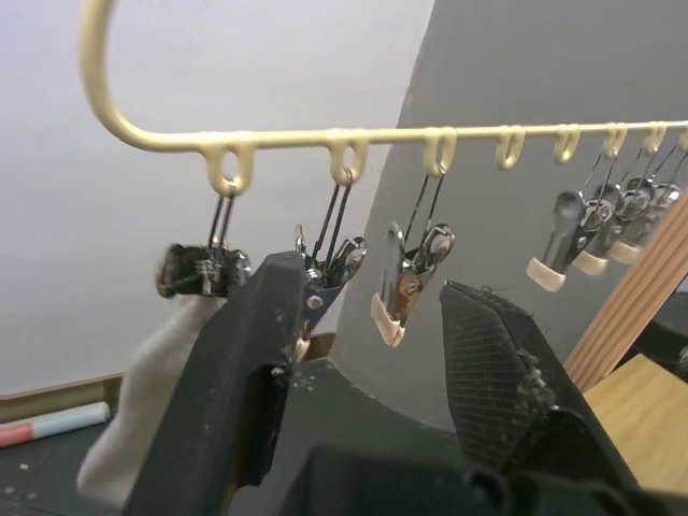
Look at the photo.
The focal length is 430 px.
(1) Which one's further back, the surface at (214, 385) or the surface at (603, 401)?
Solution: the surface at (603, 401)
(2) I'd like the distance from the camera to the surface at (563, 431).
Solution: approximately 6.1 cm
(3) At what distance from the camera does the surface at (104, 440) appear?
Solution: approximately 14.1 cm
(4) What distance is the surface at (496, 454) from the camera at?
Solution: approximately 7.0 cm
